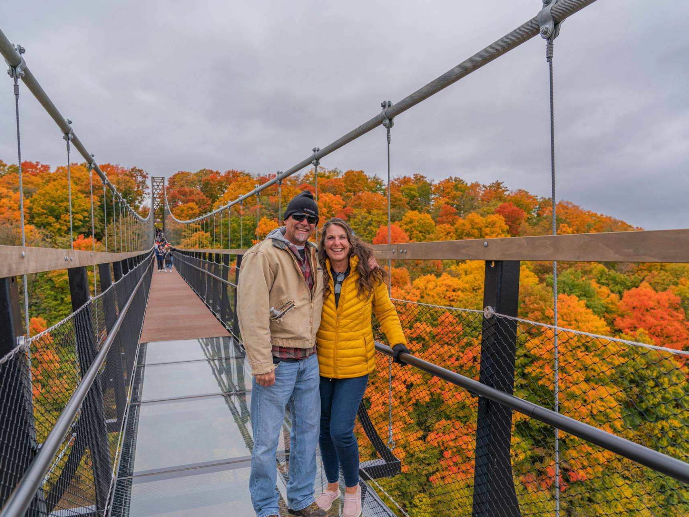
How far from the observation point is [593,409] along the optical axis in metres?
10.8

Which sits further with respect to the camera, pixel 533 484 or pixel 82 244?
pixel 82 244

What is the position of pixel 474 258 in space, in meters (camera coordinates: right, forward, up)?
(0.42, 1.70, 0.00)

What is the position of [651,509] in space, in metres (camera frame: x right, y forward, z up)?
(7.67, 13.21, -6.28)

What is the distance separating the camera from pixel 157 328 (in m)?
6.37

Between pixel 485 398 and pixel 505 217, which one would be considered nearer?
pixel 485 398

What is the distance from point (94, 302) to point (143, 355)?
2464 mm

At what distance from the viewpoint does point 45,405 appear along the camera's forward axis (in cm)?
161

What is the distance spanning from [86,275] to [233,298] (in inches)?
112

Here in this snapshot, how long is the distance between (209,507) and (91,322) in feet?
2.97

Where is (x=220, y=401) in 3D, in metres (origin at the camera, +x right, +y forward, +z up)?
(-0.78, 3.26, -0.91)

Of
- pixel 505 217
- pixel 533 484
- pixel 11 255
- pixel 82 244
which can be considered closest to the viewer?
pixel 11 255

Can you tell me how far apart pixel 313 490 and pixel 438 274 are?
56.9 feet

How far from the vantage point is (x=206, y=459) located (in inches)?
99.3

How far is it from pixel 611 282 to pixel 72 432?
18.2 m

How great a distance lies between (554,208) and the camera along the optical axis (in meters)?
1.47

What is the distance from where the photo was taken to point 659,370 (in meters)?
1.38

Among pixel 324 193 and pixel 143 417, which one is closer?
pixel 143 417

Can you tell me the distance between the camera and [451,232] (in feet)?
23.7

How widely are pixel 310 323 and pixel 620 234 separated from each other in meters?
1.07

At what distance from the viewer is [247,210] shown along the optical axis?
18149 mm

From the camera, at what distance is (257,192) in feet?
22.6

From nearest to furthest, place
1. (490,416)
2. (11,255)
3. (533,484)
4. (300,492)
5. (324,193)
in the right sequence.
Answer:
(11,255) → (490,416) → (300,492) → (324,193) → (533,484)
